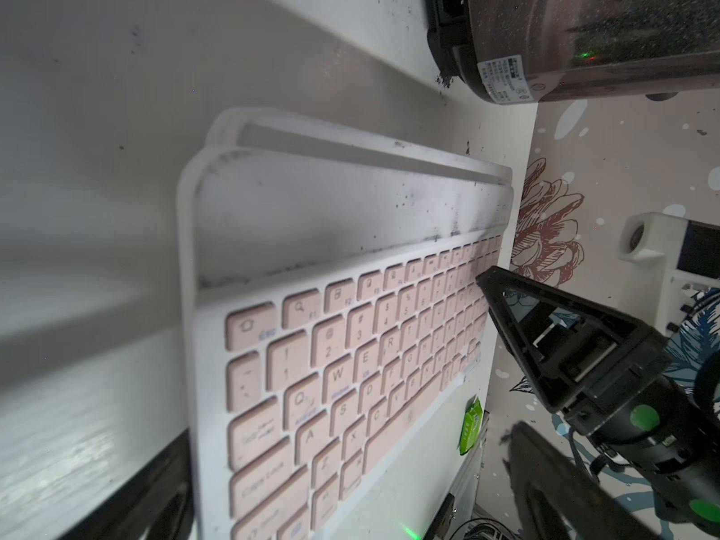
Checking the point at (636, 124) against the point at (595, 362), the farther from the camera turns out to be the point at (636, 124).
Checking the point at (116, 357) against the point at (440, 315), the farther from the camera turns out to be the point at (440, 315).
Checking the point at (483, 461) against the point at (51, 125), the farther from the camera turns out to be the point at (483, 461).
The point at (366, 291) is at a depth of 12 cm.
